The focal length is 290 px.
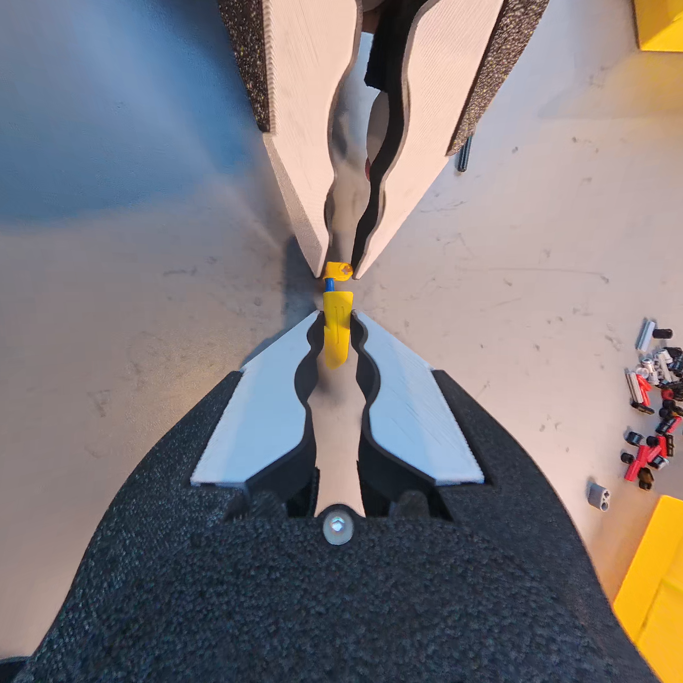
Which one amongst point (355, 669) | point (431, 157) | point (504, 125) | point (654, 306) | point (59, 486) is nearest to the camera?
point (355, 669)

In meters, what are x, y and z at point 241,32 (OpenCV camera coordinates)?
(-0.027, -0.082, 0.076)

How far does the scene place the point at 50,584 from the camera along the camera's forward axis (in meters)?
0.128

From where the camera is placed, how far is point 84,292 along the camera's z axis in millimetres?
130

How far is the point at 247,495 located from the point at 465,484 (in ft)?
0.157

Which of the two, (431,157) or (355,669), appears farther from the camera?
(431,157)

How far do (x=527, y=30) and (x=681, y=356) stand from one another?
0.260 meters

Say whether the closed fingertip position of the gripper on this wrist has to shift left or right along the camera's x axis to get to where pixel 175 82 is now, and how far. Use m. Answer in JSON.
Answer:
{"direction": "left", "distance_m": 0.079}

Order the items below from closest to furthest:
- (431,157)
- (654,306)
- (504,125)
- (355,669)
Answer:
1. (355,669)
2. (431,157)
3. (504,125)
4. (654,306)

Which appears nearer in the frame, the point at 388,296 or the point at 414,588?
the point at 414,588

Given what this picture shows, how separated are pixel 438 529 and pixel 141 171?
0.179m

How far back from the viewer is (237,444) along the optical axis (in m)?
0.071

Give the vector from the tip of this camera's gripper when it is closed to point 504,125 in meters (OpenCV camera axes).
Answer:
(0.104, -0.123, 0.030)

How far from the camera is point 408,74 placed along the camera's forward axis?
0.289ft

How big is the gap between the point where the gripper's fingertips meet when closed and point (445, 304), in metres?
0.068

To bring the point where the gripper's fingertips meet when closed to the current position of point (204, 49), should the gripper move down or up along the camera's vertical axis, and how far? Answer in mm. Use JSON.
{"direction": "up", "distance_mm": 128}

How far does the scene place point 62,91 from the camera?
12.7 cm

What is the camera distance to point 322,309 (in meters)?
0.157

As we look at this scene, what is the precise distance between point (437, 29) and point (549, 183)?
0.157 m

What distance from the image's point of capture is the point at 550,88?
190mm

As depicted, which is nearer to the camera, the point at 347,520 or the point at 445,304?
the point at 347,520

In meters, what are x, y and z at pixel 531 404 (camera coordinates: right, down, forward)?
(0.127, 0.042, 0.191)

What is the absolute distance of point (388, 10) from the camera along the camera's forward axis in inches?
3.78

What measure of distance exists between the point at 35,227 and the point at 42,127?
0.144 feet

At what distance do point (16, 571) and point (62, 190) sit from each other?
0.552 ft

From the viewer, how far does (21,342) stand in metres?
0.124

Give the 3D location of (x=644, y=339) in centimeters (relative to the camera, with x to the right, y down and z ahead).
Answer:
(22.2, -0.1, 21.0)
